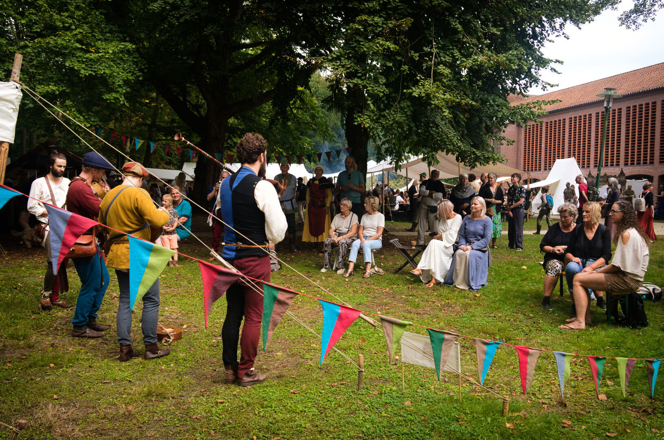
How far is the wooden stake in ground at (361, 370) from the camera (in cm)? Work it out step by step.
Endpoints: (361, 354), (360, 390)
Physical size ≈ 28.4 cm
Size in pixels = √((361 - 360)² + (390 - 354)²) = 36 px
Focal length ≈ 450 px
Depth = focal length · physical size / size in pixels = 450 · 28.4 / 36 = 355.0 cm
